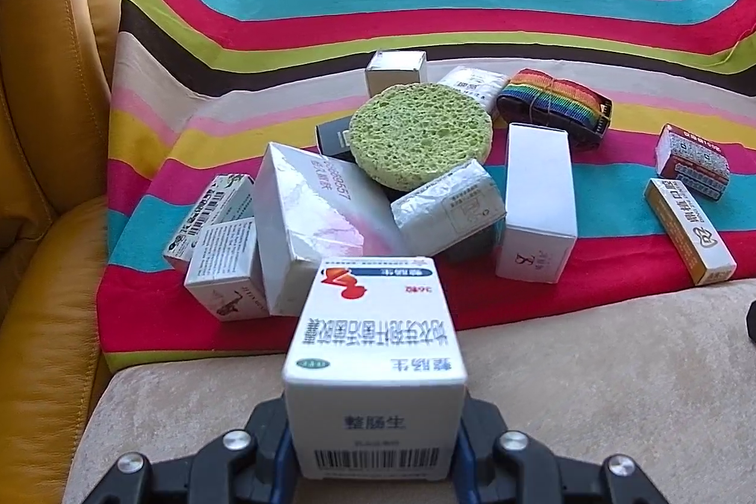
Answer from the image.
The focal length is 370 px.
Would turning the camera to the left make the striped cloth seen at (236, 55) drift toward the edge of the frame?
no
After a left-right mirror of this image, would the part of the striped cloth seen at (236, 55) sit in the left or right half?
right
